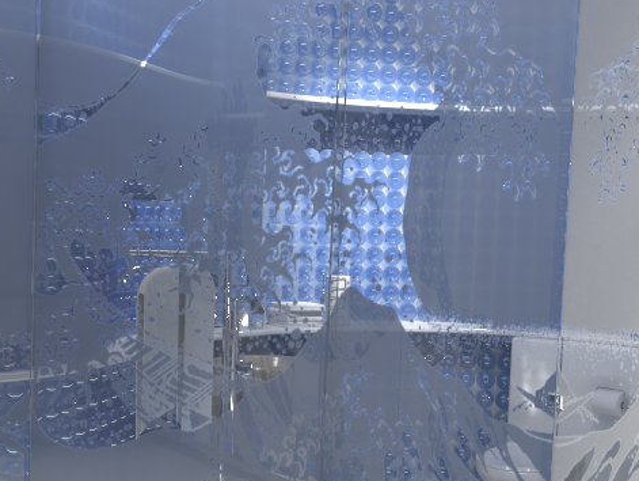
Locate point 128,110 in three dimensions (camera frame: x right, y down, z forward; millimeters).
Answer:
(-583, -394, 3662)

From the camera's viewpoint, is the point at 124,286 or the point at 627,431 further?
the point at 627,431

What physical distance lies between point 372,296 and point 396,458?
1.94ft

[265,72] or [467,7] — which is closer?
[265,72]

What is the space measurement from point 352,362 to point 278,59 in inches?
41.3

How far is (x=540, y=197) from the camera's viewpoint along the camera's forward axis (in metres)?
4.60

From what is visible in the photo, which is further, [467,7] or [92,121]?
[467,7]

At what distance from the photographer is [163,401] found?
3.76 metres

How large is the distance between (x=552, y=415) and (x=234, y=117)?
1776mm

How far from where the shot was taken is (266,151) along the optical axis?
394 cm

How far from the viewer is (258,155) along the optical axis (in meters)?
3.93

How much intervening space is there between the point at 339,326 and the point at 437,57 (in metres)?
1.00

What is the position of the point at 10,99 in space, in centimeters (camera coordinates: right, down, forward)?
(-90, -41, 347)

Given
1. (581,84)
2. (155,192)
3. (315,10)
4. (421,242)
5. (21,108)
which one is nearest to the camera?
(21,108)

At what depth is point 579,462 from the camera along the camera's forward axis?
4525mm

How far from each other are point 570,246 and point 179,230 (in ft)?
5.24

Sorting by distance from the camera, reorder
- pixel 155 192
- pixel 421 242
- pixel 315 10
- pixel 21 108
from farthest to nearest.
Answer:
1. pixel 421 242
2. pixel 315 10
3. pixel 155 192
4. pixel 21 108

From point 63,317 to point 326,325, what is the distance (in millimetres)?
961

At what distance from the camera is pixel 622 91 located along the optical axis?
174 inches

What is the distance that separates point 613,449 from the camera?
14.4 ft

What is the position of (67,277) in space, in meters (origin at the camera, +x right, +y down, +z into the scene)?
(-0.76, 0.11, 3.56)

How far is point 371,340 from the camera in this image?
4.18 m

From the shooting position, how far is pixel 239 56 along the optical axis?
387 cm
